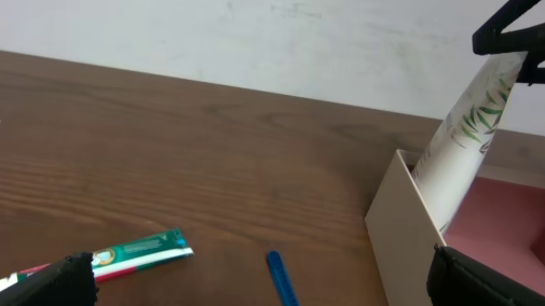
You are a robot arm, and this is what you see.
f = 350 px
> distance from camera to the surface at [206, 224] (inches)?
It's roughly 12.9 inches from the lens.
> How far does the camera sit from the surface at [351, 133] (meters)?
About 0.546 meters from the camera.
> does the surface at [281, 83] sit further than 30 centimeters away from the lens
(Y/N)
Y
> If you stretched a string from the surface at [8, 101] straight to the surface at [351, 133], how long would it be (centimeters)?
Somewhere around 47.5 centimeters.
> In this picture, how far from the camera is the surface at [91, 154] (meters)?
0.376 meters or so.
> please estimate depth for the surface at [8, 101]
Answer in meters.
Maybe 0.427 meters.
